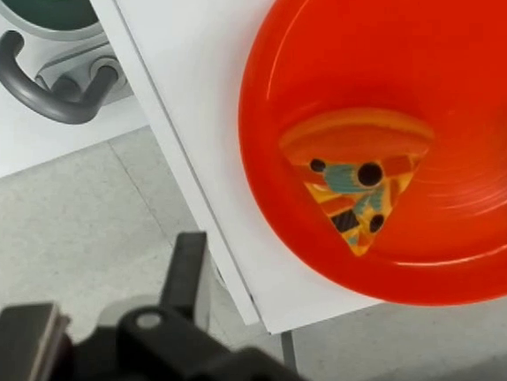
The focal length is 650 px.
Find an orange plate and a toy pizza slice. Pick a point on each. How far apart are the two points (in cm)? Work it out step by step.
Orange plate: pixel (480, 14), depth ≈ 26.5 cm
Toy pizza slice: pixel (355, 149), depth ≈ 27.2 cm
Gap across the image ≈ 7.5 cm
Depth gap = 27.2 − 26.5 = 0.7 cm
Total distance = √(gap across the image² + depth gap²) = √(7.5² + 0.7²) = 7.5 cm
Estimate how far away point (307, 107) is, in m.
0.283
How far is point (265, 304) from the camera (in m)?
0.335
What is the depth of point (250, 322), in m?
0.340
